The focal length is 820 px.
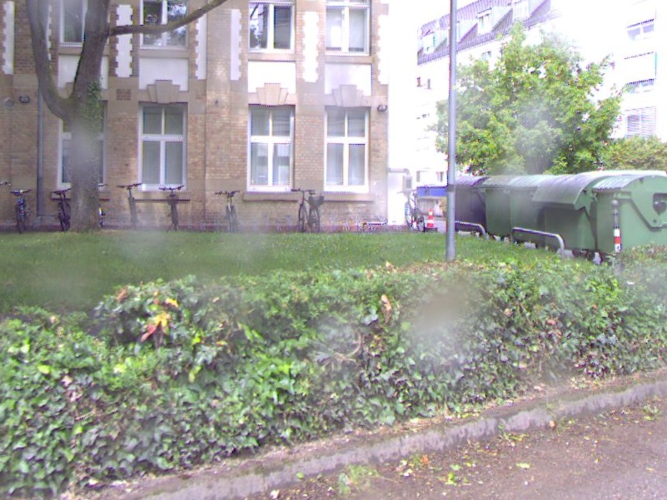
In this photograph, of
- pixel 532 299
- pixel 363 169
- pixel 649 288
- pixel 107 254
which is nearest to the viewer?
pixel 532 299

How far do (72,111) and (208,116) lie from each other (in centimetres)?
636

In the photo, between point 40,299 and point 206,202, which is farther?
point 206,202

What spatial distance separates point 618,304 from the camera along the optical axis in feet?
19.0

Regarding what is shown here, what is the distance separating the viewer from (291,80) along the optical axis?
21907mm

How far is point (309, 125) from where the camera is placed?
2207 cm

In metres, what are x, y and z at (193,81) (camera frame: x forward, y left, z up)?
(21.31, 3.73, 4.31)

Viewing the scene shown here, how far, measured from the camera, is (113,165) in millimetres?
21060

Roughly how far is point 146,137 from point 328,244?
10.8 m

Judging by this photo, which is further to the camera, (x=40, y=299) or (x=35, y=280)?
(x=35, y=280)

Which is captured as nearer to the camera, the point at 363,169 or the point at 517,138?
the point at 363,169

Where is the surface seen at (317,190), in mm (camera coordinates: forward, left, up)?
(22283, 456, 1559)

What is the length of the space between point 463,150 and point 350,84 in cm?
1758

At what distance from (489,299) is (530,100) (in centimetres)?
3336

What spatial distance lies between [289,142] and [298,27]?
3.01m

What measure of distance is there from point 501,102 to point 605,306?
33152mm

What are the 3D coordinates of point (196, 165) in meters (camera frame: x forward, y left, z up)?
(21.52, 3.67, 2.16)

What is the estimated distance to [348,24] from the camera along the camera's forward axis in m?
22.8

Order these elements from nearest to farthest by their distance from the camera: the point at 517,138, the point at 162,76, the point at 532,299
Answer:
the point at 532,299, the point at 162,76, the point at 517,138

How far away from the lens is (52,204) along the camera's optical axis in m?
20.8

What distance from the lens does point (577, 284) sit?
18.7ft

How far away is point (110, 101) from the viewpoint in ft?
68.5

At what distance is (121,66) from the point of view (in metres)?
20.9
